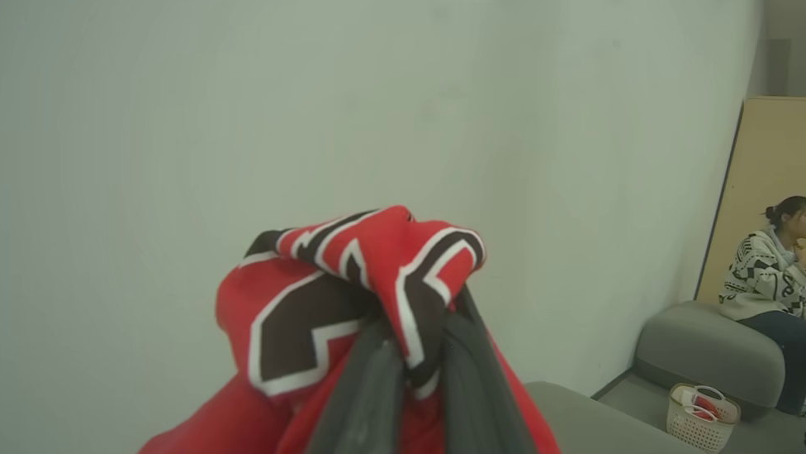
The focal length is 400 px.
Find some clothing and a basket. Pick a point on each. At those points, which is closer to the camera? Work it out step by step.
Clothing: at (768, 285), depth ≈ 180.8 cm
Basket: at (706, 432), depth ≈ 125.1 cm
Compare the depths: 125.1 < 180.8
Closer to the camera: basket
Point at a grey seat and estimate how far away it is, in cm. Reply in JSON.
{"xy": [699, 350], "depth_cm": 160.1}
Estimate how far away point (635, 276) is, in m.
1.45
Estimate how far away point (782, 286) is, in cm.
178.1
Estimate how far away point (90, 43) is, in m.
0.30
